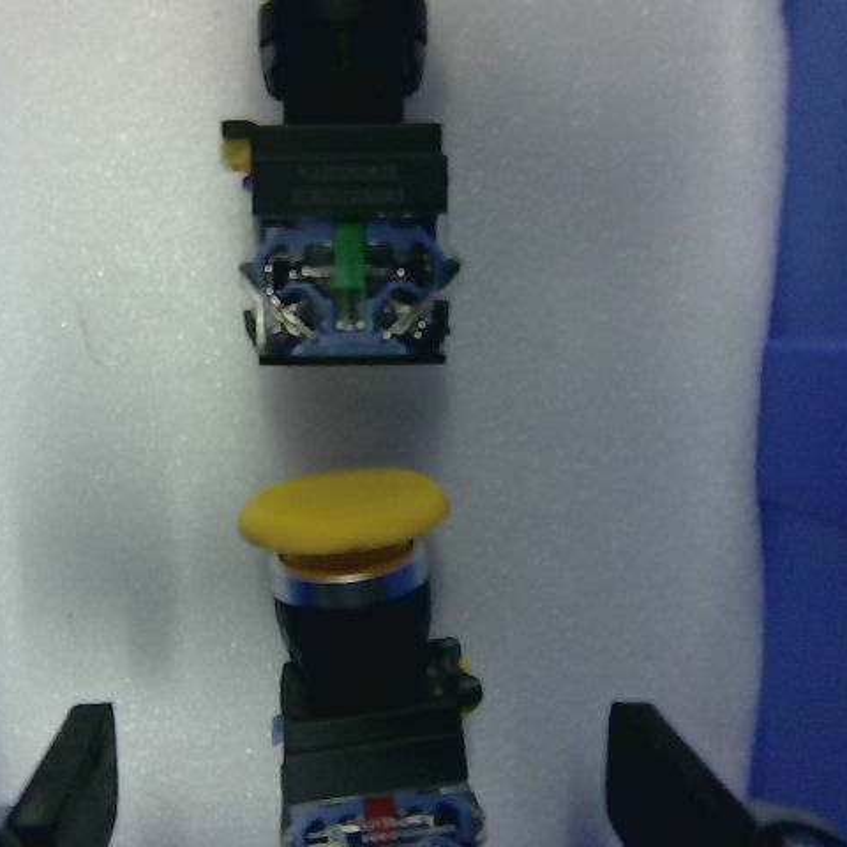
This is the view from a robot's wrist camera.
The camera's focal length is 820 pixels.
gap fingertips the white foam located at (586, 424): 7.5 centimetres
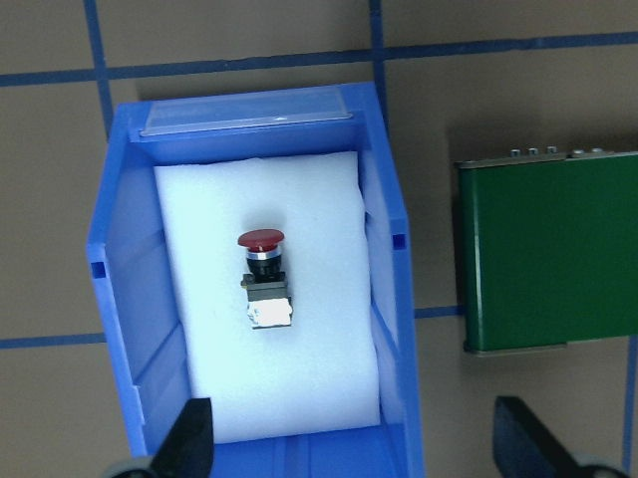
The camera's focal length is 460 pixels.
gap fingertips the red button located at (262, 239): 22.0 centimetres
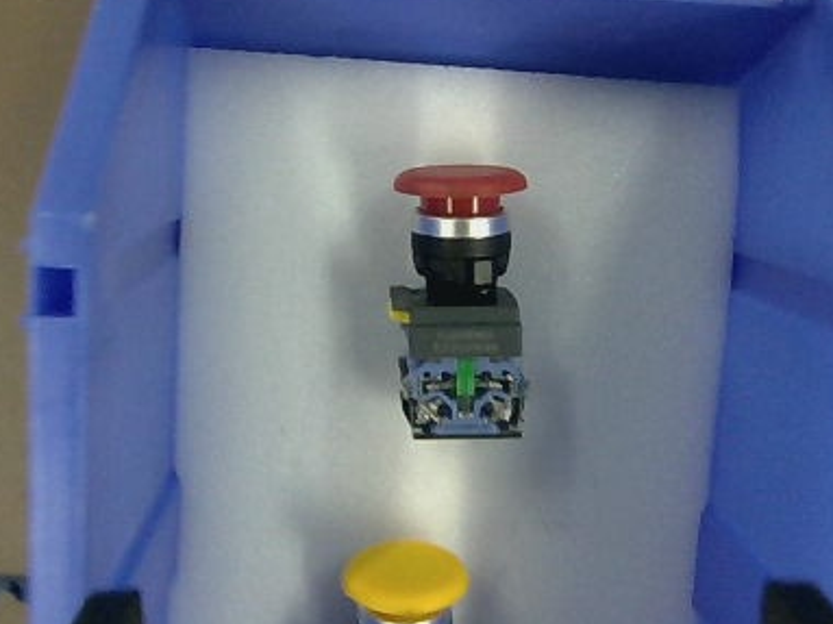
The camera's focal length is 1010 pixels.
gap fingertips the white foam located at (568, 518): 17.9 centimetres
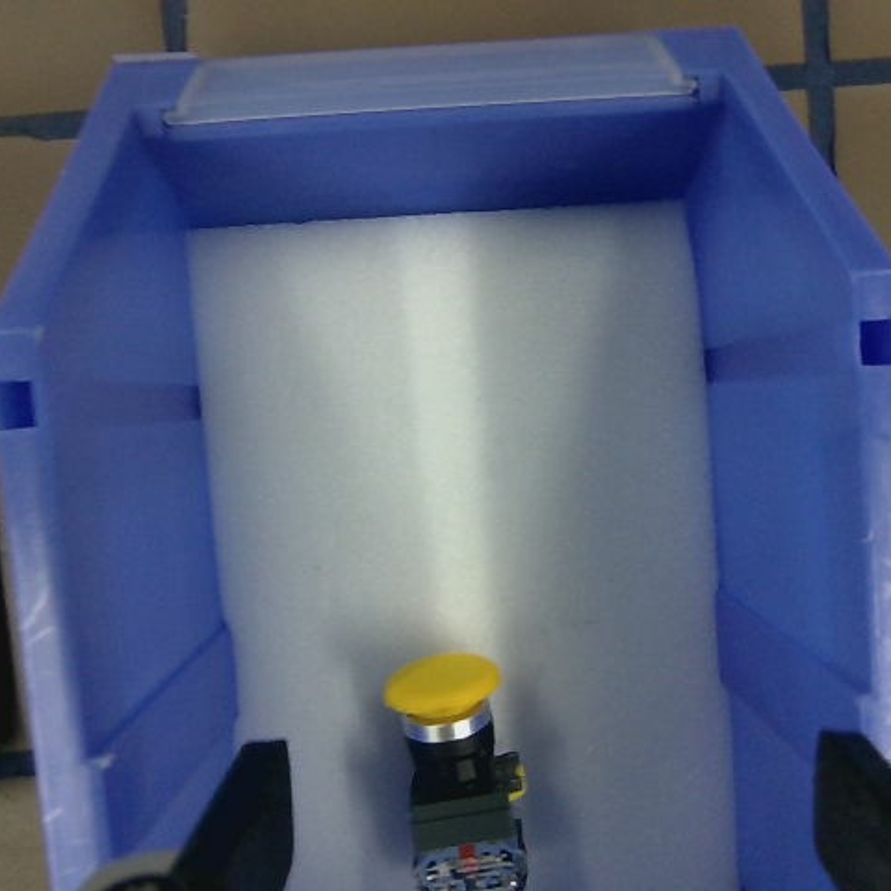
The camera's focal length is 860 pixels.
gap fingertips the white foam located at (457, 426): 15.4 centimetres
